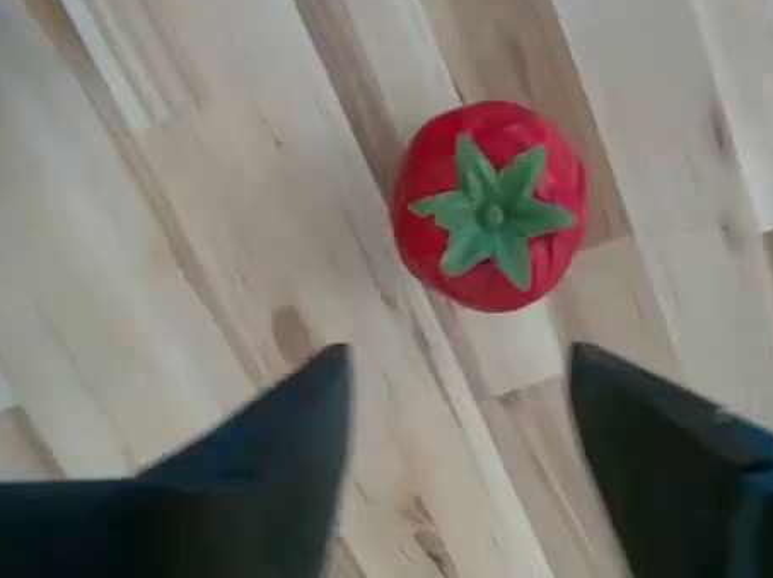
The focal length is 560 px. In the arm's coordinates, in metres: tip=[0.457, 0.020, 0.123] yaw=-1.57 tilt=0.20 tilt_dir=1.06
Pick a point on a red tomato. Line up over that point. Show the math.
Red tomato: at (500, 222)
Going straight down, the gripper lands at: (488, 280)
Offset right in the picture: about 0.003 m
Offset up in the picture: about 0.018 m
Picture right, in the arm's axes = (cos(yaw), sin(yaw)) = (cos(-1.57), sin(-1.57)) = (0.001, -1.000)
Picture up, in the arm's axes = (-sin(yaw), cos(yaw)) = (1.000, 0.001)
Move = offset right * picture right + offset up * picture up = 0.003 * (0.001, -1.000) + 0.018 * (1.000, 0.001) = (0.018, -0.003) m
New position = tip + move = (0.457, 0.020) + (0.018, -0.003) = (0.475, 0.017) m
Length of the move = sqrt(0.018^2 + (-0.003)^2) = 0.018 m
Already lined up (within 0.02 m)? 0.018 < 0.02, so yes
